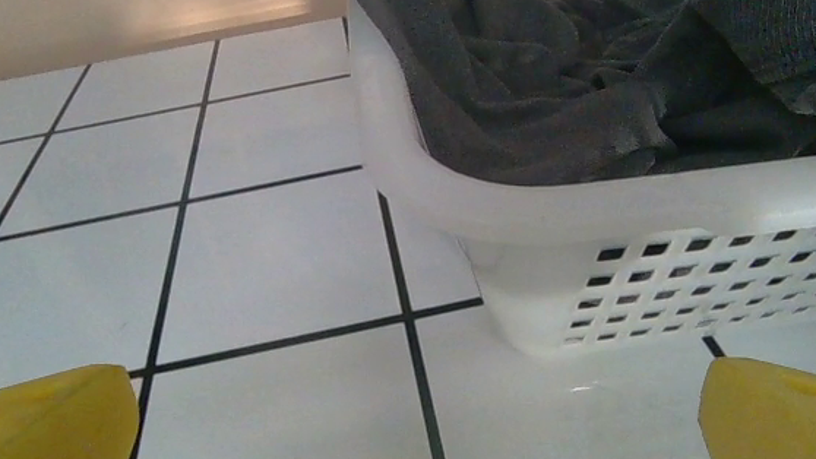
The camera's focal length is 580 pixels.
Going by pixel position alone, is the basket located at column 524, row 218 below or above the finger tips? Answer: The basket located at column 524, row 218 appears above the finger tips in the photo.
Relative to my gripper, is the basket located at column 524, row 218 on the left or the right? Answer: I'd say right.
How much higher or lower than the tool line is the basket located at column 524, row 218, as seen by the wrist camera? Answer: Nudge it 1.7 centimeters up.
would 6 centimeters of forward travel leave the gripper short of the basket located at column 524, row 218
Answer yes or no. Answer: No
